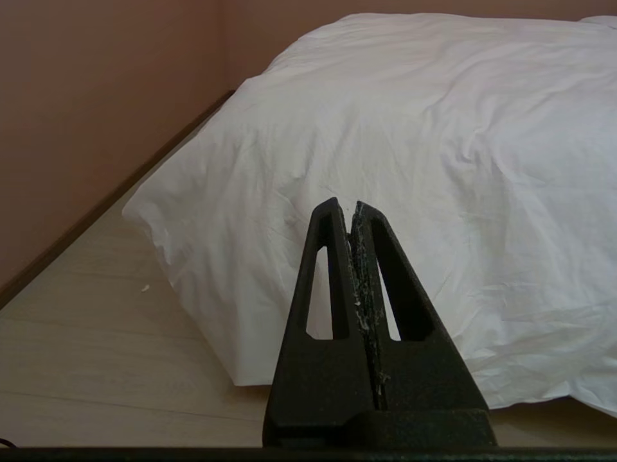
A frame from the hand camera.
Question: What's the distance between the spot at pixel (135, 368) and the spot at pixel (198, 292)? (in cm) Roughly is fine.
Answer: Straight line: 34 cm.

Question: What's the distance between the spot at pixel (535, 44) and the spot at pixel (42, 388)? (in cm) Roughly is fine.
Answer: Straight line: 147 cm.

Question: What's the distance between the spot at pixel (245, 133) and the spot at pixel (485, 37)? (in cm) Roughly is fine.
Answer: Straight line: 96 cm.

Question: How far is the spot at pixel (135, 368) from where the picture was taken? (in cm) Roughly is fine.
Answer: Roughly 92 cm from the viewpoint.

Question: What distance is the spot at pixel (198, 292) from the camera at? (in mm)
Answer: The spot at pixel (198, 292) sits about 727 mm away.

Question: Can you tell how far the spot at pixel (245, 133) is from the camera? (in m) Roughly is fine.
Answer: It's roughly 0.64 m from the lens.

